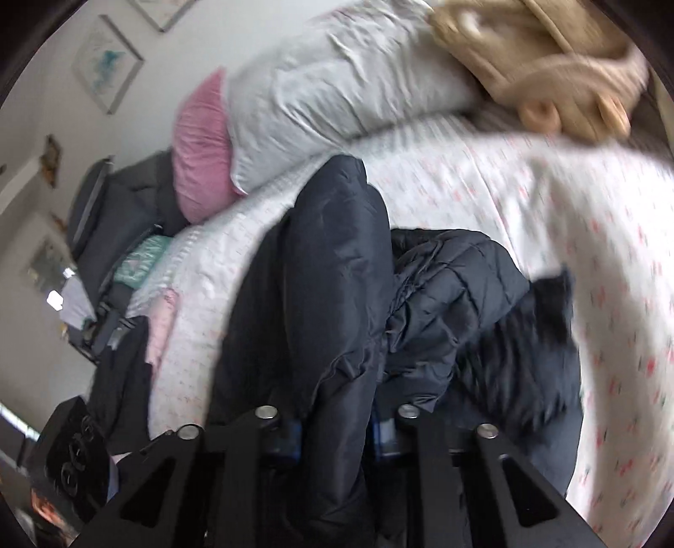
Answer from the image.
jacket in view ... yes
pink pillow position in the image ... <202, 147>
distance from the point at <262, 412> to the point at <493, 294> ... 16 cm
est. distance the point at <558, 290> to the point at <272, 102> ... 76 cm
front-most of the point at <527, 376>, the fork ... not in the image
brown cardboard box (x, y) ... not in view
